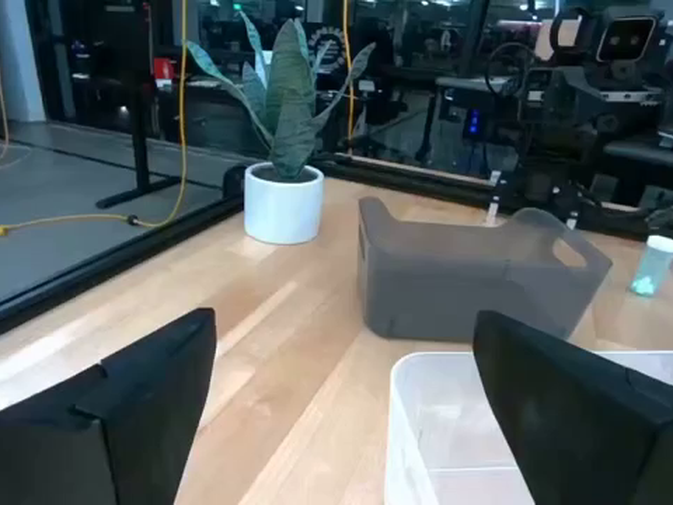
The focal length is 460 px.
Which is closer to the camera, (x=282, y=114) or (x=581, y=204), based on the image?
(x=282, y=114)

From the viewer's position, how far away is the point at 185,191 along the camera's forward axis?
2.768 m

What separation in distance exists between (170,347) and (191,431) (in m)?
0.022

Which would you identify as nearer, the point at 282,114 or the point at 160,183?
the point at 282,114

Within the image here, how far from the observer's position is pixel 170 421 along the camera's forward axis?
0.080 m

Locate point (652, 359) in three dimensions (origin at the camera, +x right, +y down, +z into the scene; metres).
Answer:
(0.178, 0.061, 0.266)

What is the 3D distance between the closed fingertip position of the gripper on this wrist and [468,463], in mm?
216

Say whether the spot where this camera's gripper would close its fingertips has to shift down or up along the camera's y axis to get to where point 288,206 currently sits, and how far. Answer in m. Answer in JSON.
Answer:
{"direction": "up", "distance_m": 0.074}

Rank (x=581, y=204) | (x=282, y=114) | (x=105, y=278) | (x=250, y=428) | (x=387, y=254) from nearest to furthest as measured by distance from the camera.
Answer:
(x=250, y=428) < (x=387, y=254) < (x=105, y=278) < (x=282, y=114) < (x=581, y=204)

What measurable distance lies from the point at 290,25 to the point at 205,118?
3238mm

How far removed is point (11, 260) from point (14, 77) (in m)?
2.453

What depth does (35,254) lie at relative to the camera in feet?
6.201

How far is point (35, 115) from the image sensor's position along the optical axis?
3.568 m

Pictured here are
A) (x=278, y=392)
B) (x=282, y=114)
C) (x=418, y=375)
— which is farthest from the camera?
(x=282, y=114)

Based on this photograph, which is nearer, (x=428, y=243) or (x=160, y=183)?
(x=428, y=243)

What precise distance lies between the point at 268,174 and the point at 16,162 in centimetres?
326.5

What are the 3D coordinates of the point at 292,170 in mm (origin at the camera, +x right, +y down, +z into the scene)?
(-55, -101, 556)

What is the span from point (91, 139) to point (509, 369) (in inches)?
166.82

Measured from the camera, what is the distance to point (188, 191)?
2772 mm

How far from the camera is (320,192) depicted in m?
0.563

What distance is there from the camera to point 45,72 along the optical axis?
3.458 metres

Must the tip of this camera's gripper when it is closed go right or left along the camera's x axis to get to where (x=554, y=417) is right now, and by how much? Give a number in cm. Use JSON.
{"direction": "right", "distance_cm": 3.5}

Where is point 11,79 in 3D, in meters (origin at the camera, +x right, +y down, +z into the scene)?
(-2.599, -1.389, 3.433)

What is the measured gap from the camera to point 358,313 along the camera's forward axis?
423 mm

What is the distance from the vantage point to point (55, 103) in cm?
355.4

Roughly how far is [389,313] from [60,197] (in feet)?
8.859

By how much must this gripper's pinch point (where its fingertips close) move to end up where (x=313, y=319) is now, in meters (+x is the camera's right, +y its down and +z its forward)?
(-0.024, 0.039, 0.295)
